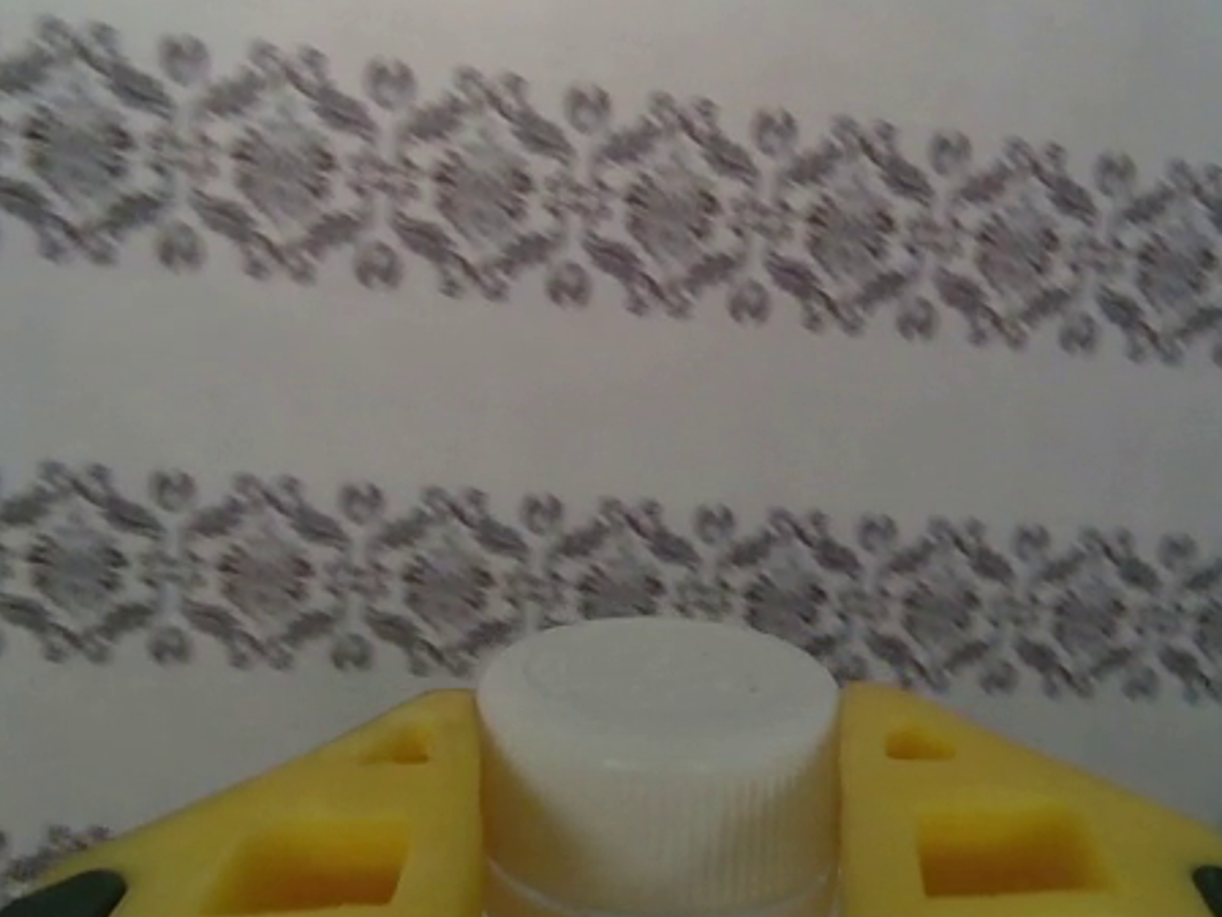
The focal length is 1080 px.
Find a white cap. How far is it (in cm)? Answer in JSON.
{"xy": [659, 787], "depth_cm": 7.6}
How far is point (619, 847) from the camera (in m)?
0.07
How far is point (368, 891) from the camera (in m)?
0.07
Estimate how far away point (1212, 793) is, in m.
0.43
